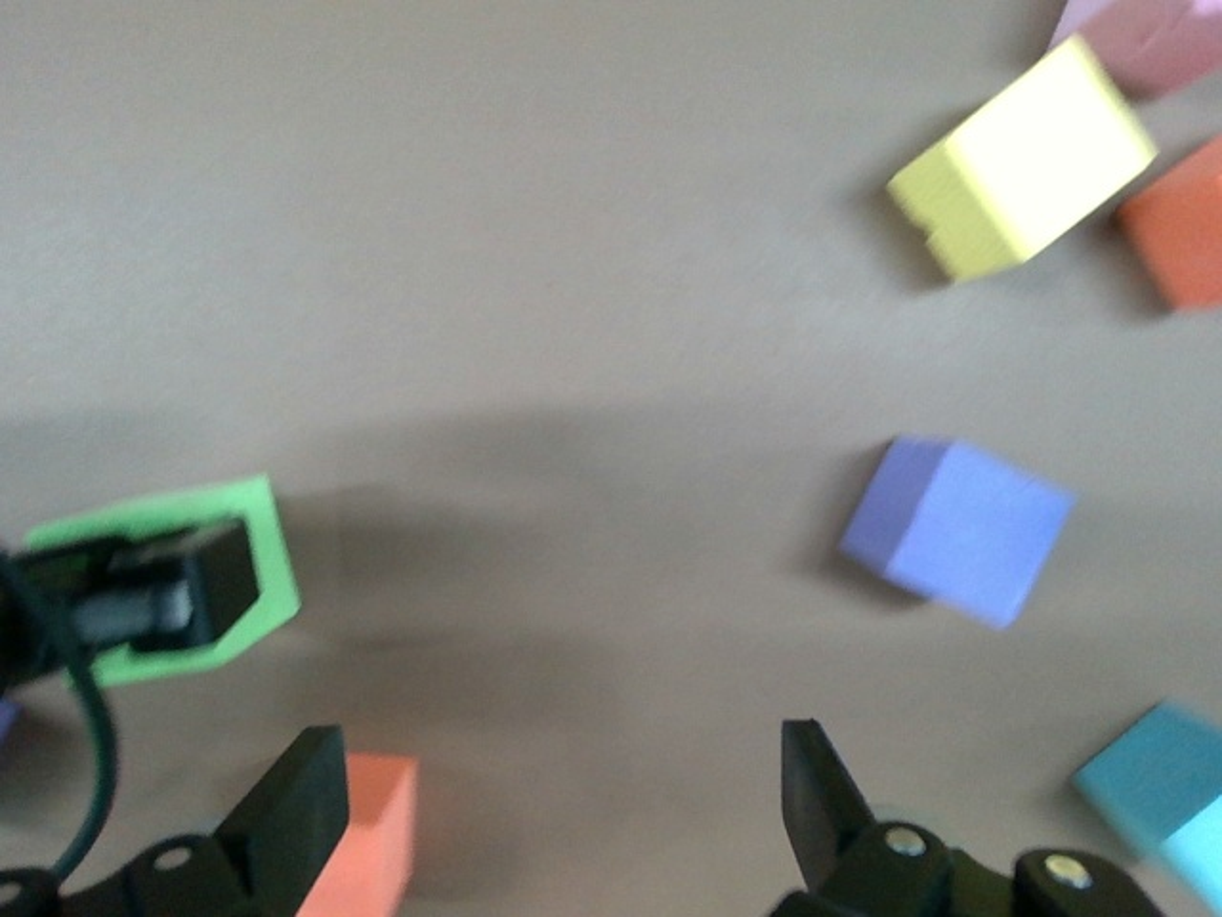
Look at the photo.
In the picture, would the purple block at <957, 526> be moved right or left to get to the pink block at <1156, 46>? right
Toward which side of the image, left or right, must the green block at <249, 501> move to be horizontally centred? right
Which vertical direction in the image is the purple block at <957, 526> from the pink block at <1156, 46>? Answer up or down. down
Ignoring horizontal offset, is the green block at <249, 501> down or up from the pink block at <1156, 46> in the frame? down
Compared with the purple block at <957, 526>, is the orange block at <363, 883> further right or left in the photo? left
